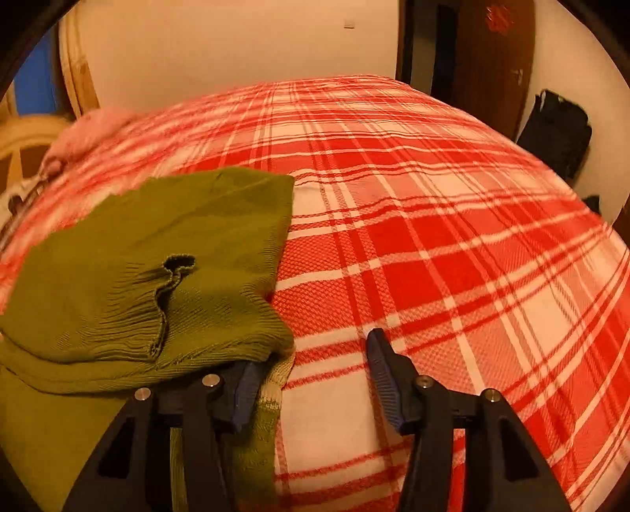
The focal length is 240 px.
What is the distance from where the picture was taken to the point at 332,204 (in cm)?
19.0

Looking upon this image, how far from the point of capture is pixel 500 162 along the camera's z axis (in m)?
0.259

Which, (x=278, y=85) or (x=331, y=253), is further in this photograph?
(x=278, y=85)

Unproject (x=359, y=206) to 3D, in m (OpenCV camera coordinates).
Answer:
(0.034, -0.051, 0.187)

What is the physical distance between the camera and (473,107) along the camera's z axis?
5.053ft

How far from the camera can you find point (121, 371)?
84mm

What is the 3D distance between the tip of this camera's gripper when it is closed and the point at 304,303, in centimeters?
2.1

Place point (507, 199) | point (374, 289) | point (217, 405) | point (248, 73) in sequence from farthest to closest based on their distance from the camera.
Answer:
point (248, 73), point (507, 199), point (374, 289), point (217, 405)

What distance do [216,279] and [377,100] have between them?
0.568 m

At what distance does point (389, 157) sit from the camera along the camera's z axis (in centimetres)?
24.6

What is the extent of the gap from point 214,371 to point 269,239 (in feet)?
0.284

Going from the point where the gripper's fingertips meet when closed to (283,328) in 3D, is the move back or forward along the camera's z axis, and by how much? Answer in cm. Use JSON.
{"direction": "back", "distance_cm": 2.6}

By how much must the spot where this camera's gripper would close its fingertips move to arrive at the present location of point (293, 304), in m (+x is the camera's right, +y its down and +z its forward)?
(-0.014, -0.018, 0.001)

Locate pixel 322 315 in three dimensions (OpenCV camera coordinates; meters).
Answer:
(0.003, 0.023, 0.125)

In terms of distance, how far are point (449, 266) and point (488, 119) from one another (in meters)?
2.363

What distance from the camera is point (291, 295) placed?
134mm

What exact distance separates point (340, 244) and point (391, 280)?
1.66 inches

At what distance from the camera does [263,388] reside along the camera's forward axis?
0.315 feet

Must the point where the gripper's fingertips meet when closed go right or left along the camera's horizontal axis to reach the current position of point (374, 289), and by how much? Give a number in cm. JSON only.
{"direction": "right", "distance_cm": 3.2}

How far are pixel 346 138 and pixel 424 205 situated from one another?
0.160m

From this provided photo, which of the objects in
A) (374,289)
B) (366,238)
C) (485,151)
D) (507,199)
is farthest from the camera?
(485,151)

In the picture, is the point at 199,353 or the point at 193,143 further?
the point at 193,143

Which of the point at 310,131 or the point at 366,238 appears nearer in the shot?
the point at 366,238

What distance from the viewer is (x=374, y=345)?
101 mm

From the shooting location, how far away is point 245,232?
151 millimetres

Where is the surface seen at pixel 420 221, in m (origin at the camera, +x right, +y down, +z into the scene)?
(0.080, -0.038, 0.174)

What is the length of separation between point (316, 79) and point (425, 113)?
2.267 feet
